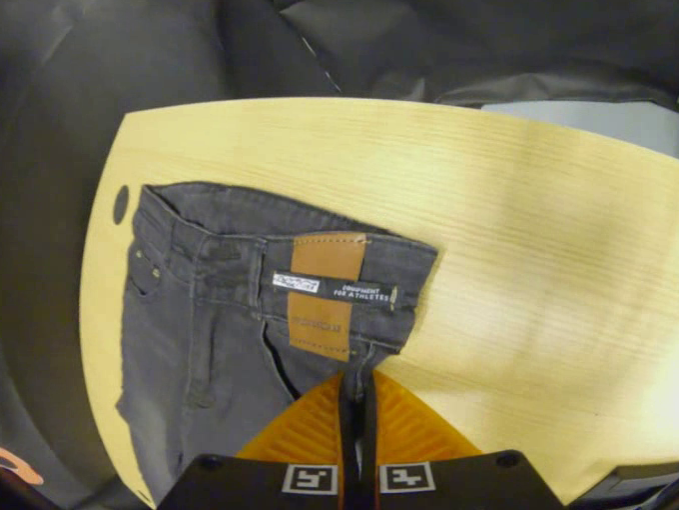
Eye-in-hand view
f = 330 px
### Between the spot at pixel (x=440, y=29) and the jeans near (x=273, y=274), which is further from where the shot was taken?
The spot at pixel (x=440, y=29) is the more distant one.

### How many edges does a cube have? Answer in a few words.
Twelve edges

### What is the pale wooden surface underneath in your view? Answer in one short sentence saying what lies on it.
A piece of dark clothing is lying on the pale wooden surface.

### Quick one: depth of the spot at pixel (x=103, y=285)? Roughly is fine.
Somewhere near 0.38 meters.

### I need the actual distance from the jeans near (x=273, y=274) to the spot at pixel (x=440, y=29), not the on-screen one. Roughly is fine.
~0.71 meters

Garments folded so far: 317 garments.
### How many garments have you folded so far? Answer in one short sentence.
You said I have folded 317 garments so far.

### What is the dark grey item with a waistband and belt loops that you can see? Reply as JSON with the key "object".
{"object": "jeans"}

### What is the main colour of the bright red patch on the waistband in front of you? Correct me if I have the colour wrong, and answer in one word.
Brown

